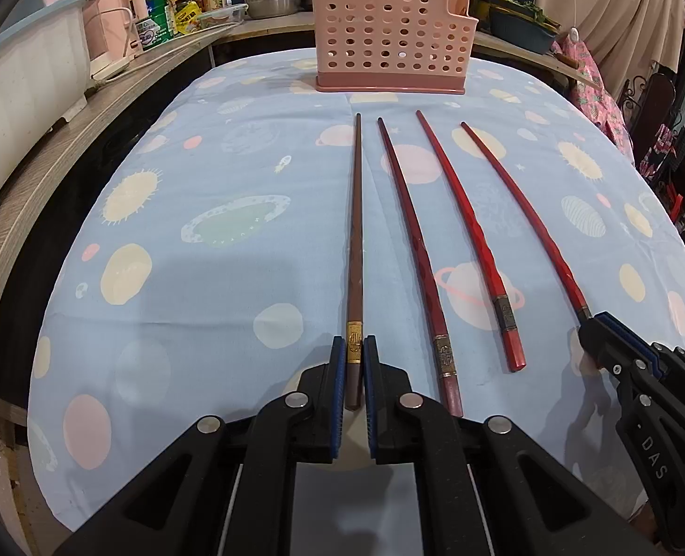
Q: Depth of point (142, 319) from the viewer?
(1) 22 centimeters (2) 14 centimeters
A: (2)
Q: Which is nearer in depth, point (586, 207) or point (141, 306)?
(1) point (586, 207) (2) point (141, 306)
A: (2)
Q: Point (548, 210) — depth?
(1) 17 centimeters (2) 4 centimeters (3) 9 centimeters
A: (1)
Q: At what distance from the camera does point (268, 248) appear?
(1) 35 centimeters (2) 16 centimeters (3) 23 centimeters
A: (2)
